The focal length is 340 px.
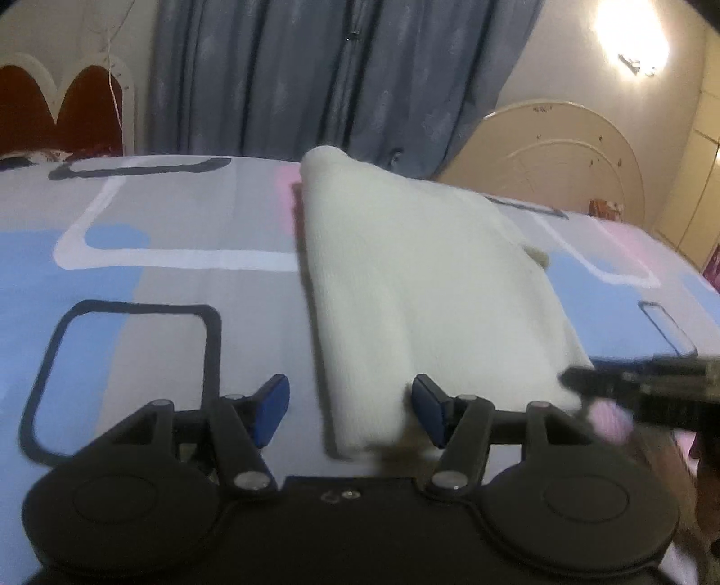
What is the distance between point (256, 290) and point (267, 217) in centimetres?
9.5

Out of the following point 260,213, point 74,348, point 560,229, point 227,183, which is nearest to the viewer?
point 74,348

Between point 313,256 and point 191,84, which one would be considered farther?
point 191,84

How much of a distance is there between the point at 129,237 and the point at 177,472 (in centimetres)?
21.9

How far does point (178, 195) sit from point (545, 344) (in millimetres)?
321

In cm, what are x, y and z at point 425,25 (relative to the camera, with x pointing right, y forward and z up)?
(26.6, 86.4, 101.1)

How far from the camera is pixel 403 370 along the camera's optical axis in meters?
0.153

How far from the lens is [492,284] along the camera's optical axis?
205 millimetres

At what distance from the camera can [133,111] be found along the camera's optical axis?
895 millimetres

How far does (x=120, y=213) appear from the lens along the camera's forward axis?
0.231 meters

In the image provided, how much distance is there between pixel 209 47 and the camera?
0.789 metres

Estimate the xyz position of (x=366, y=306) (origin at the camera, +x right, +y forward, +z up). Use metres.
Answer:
(0.008, 0.172, 0.000)

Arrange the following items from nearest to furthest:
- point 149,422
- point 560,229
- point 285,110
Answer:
point 149,422, point 560,229, point 285,110

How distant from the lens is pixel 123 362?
0.445 ft

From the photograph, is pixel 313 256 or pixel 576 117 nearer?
pixel 313 256

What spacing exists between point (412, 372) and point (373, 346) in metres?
0.023

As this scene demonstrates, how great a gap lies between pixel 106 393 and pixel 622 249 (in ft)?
2.352

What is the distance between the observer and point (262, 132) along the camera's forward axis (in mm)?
1057

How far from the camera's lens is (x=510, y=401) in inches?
6.16

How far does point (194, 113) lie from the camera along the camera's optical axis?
0.923 metres

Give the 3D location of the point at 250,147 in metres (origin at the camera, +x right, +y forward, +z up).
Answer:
(-0.365, 1.077, 0.577)

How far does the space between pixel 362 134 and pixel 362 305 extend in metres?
1.131

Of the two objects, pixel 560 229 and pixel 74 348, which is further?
pixel 560 229
